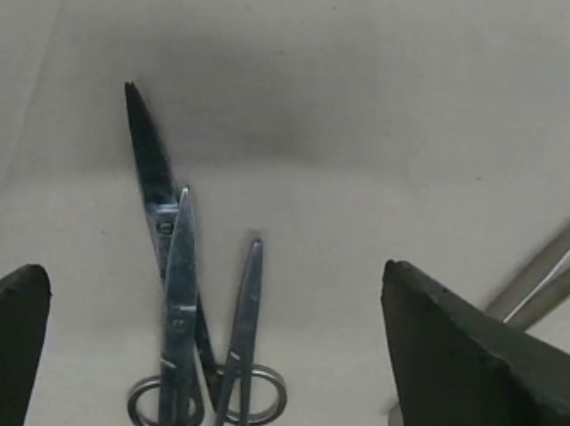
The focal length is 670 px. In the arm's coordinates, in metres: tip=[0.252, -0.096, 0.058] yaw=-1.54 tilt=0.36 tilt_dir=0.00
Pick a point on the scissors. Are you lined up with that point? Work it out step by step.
Scissors: pixel (152, 164)
Going straight down, the gripper lands at: (220, 175)
Offset right in the picture: about -0.019 m
Offset up in the picture: about 0.004 m
Picture right, in the arm's axes = (cos(yaw), sin(yaw)) = (cos(-1.54), sin(-1.54)) = (0.031, -1.000)
Picture up, in the arm's axes = (-sin(yaw), cos(yaw)) = (1.000, 0.031)
Move = offset right * picture right + offset up * picture up = -0.019 * (0.031, -1.000) + 0.004 * (1.000, 0.031) = (0.003, 0.019) m
Goal = tip + move = (0.252, -0.096) + (0.003, 0.019) = (0.255, -0.077) m
Length of the move = sqrt(0.003^2 + 0.019^2) = 0.019 m
Lined up (within 0.02 m)? 0.019 < 0.02, so yes
